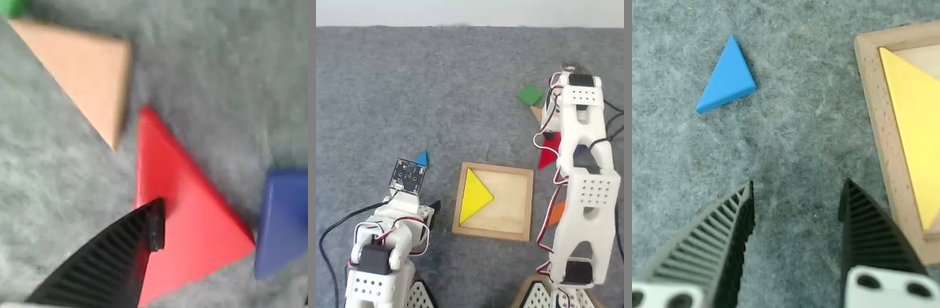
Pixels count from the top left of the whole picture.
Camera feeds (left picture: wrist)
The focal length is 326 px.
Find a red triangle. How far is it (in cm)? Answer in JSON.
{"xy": [182, 201], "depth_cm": 12.1}
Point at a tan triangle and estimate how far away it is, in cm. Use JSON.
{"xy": [88, 67], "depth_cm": 9.7}
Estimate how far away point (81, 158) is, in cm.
12.0
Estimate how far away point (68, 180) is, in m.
0.12
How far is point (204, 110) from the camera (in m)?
0.11
